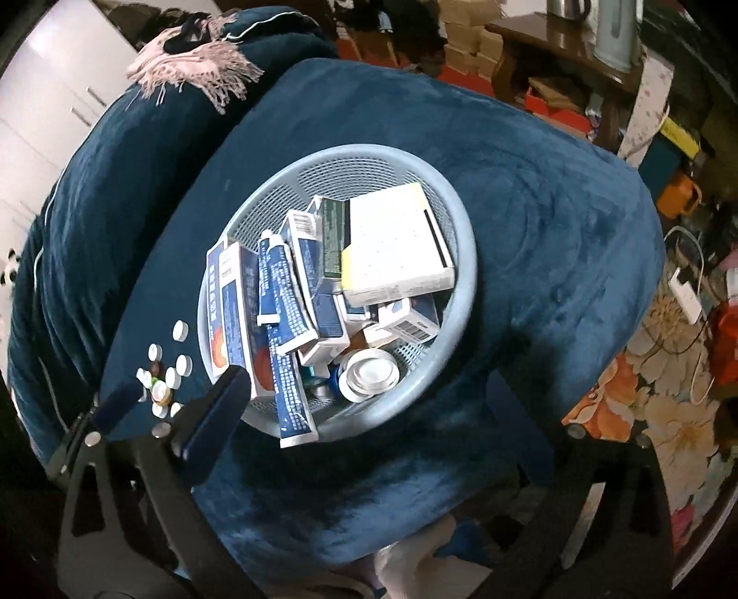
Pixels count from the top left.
Tell me the distance between the camera and the spot at (256, 381). Roughly is fine.
I'd say 173mm.
how much behind the spot at (299, 421) is the spot at (405, 206)
Roughly is fine.
Looks like 31mm.
How far is the spot at (256, 381) located from the spot at (512, 305)? Roughly is fine.
Roughly 205mm.
Would you say the spot at (212, 99) is behind the spot at (204, 285), depth-wise, from the camera's view?
yep
Give me the depth of the spot at (512, 305). Roughly is fine.
213mm from the camera.
Report the point-to-point distance between the spot at (204, 285) and the spot at (212, 99). Roughly is fine.
approx 492mm
